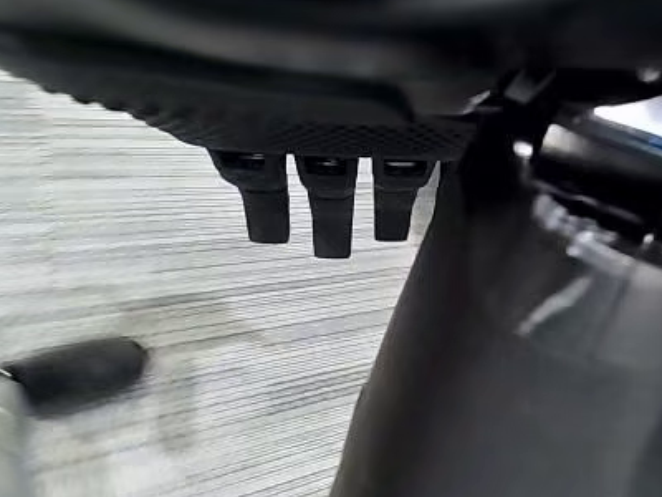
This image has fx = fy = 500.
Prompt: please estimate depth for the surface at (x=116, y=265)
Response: About 585 mm

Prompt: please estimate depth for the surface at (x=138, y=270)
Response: About 589 mm

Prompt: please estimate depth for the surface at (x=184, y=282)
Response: About 597 mm

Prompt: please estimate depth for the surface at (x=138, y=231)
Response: About 599 mm

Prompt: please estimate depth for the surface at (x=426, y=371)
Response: About 71 mm

